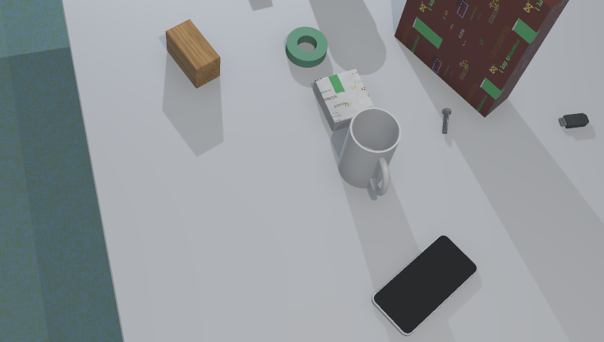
Looking through the camera, the surface at (435, 221) is about one hundred eighteen centimetres away.
The distance between the lens and the mug at pixel (372, 137) is one hundred nineteen centimetres.
The photo places the box at pixel (342, 97) at a depth of one hundred twenty-three centimetres.
In this image, the depth of the block at pixel (193, 53) is roughly one hundred twenty-one centimetres.
The distance from the camera to the surface at (439, 83) comes out to one hundred twenty-nine centimetres.
The surface at (370, 334) sits one hundred nine centimetres from the camera.
The surface at (397, 139) appears at a camera distance of one hundred eleven centimetres.
